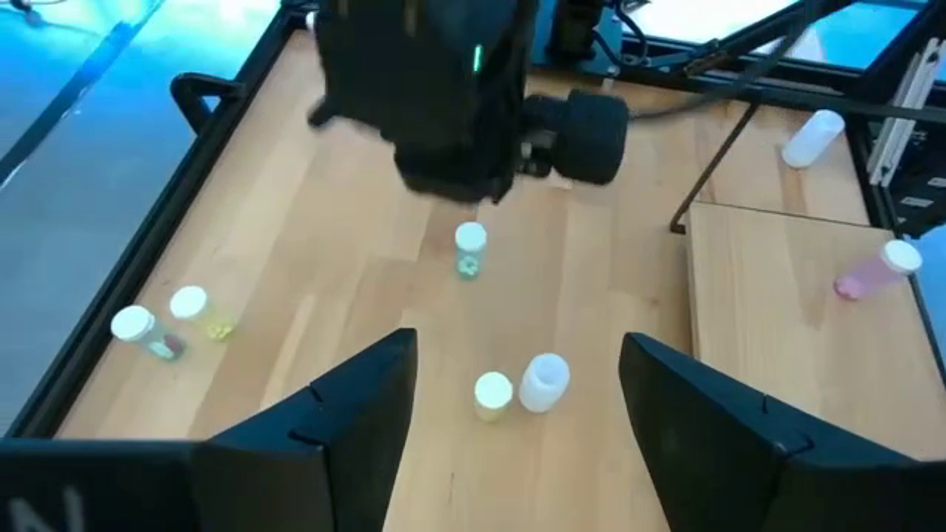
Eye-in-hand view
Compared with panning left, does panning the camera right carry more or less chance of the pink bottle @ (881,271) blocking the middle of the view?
More
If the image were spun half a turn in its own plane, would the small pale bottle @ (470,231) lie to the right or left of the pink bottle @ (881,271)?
Right
